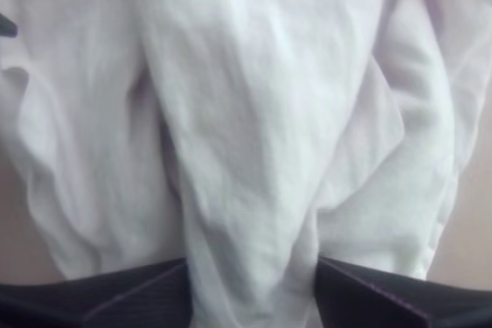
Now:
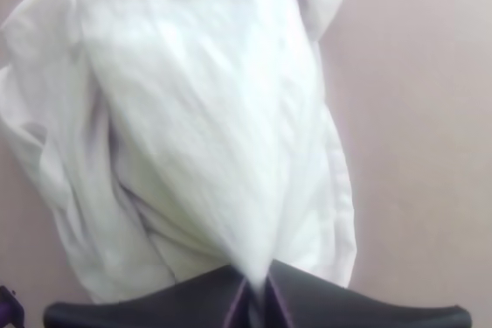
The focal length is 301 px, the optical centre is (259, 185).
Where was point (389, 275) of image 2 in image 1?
out of view
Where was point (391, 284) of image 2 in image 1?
out of view
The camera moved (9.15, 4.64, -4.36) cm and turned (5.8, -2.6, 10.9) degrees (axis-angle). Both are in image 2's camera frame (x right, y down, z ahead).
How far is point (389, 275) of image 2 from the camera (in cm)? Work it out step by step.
Same point in image 1: out of view, so can't triangulate
Depth by eye ≈ 17.4 cm
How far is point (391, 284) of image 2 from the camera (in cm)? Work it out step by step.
Same point in image 1: out of view, so can't triangulate
Depth by eye ≈ 17.5 cm
